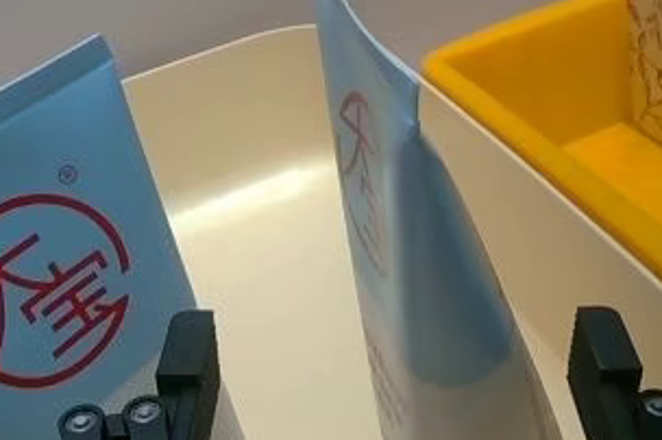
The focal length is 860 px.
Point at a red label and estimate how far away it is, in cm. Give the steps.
Pixel: (55, 312)
Opposite edges: (37, 194), (37, 386)
Size in the image = 386 - 194 = 192 px
True size: about 3.8 cm
Depth = focal length * true size / size in the image = 860 * 3.8 / 192 = 17.0 cm
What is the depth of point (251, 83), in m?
0.432
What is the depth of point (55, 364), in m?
0.173
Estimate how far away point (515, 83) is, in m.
0.394
